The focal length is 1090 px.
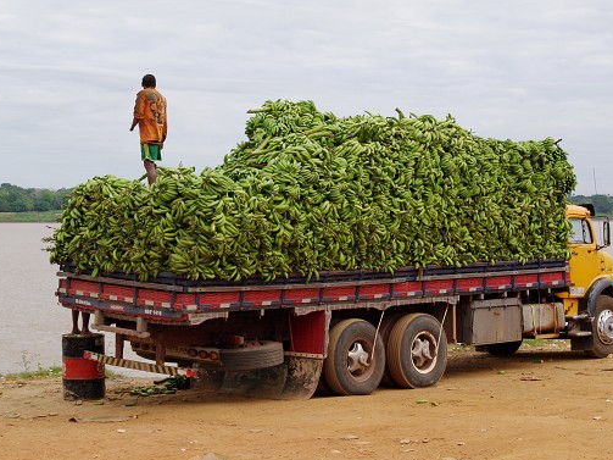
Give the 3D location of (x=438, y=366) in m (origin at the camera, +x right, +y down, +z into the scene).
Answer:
(1.86, 1.94, 15.64)

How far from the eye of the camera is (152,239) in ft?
41.5

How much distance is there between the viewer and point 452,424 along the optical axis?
12.5 metres

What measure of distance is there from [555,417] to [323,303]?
312cm

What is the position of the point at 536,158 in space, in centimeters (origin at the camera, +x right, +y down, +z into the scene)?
(355, -111, 1719)

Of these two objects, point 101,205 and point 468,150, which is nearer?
point 101,205

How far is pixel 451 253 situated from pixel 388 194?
1.54 metres

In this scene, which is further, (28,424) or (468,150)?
(468,150)

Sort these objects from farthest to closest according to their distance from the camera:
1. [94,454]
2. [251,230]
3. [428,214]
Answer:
[428,214]
[251,230]
[94,454]

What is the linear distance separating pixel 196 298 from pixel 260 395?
2364 millimetres

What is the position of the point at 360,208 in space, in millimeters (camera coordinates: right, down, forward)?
(680, -279, 14009)

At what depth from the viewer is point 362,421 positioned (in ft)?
41.2

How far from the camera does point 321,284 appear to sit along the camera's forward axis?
542 inches

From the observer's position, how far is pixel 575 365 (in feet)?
58.9

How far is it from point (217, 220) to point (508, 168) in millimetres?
5950

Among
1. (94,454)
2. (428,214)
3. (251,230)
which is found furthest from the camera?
(428,214)

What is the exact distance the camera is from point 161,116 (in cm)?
1440

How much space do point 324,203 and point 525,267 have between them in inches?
186

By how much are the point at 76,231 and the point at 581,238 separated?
8.90 metres

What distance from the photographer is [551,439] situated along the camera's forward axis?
11.4 m

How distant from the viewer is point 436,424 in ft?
41.0

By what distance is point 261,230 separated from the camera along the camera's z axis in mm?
12861
